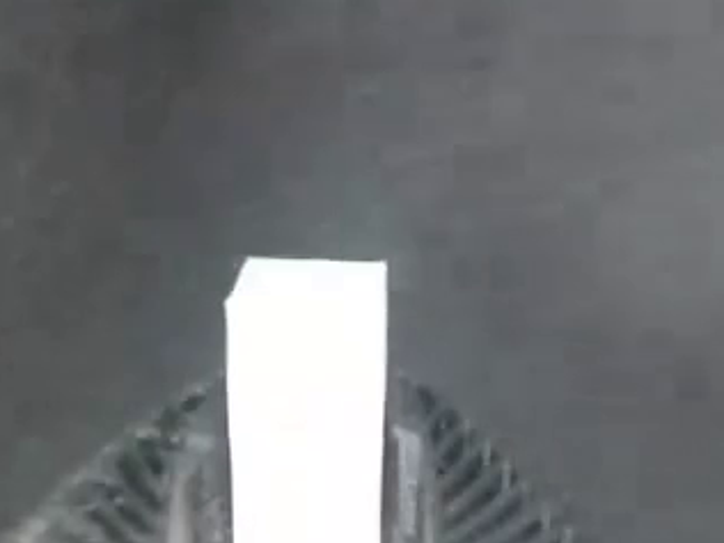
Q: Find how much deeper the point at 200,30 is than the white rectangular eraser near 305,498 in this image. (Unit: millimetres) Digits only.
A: 43
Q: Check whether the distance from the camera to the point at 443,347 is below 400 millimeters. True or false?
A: True
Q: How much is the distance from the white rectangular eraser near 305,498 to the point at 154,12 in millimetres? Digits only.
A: 84
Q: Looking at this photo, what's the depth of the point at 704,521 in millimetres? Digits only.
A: 178
